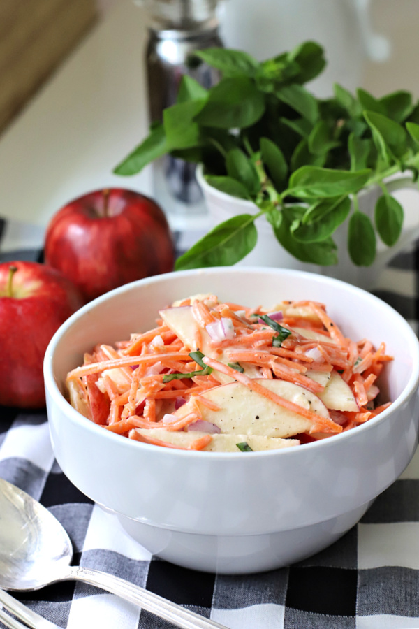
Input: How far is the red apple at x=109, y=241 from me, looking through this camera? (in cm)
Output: ~58.7cm
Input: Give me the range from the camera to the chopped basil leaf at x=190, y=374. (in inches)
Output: ~16.8in
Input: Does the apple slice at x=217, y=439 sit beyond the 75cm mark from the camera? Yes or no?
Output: No
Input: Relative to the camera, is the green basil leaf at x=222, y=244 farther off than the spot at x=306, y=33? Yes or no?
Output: No
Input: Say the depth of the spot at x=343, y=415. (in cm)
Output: ~42.7cm
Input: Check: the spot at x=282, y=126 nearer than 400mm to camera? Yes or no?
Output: No
